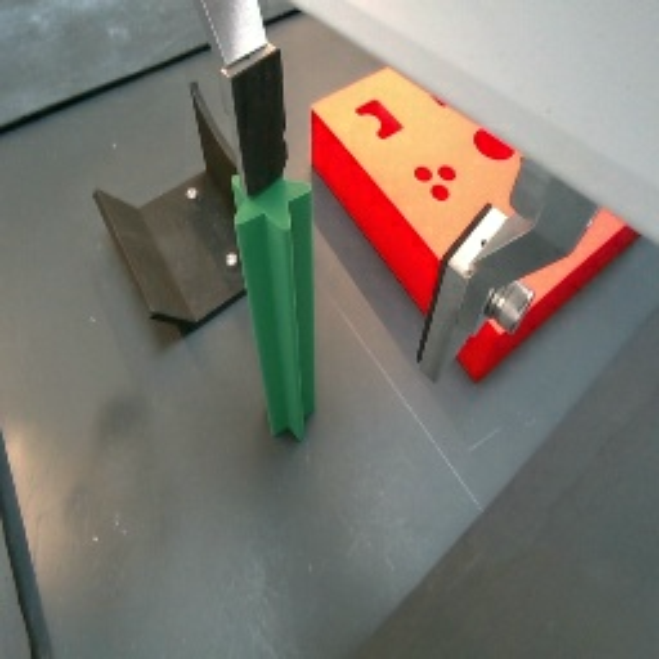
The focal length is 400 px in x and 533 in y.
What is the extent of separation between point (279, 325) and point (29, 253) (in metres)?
0.28

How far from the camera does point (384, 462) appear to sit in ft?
0.90

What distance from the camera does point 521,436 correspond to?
0.28 meters

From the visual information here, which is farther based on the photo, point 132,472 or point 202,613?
point 132,472

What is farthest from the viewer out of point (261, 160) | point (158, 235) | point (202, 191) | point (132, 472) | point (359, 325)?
point (202, 191)

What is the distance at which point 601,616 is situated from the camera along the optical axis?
0.17 meters

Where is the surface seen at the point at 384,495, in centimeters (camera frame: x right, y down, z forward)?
(4.1, 8.2, 26.3)

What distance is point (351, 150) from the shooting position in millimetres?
337

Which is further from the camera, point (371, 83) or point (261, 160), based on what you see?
point (371, 83)

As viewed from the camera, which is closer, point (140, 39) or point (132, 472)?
point (132, 472)

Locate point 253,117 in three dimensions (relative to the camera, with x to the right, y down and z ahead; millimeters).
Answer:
(-26, -61, 153)

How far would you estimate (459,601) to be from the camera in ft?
0.69

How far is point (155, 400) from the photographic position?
0.951 feet

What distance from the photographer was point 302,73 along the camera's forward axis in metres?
0.48

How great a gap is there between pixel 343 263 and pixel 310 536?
173 mm

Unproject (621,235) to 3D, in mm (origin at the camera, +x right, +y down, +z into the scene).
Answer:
(244, -57, 324)

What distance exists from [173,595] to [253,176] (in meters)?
0.19

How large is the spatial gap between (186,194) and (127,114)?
5.34 inches

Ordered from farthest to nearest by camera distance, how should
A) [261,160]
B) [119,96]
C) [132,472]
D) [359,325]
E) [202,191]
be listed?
[119,96], [202,191], [359,325], [132,472], [261,160]

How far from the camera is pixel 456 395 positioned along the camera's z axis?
29.6 cm

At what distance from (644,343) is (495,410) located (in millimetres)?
124

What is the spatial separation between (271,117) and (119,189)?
0.29 meters

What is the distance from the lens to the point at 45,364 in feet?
0.99
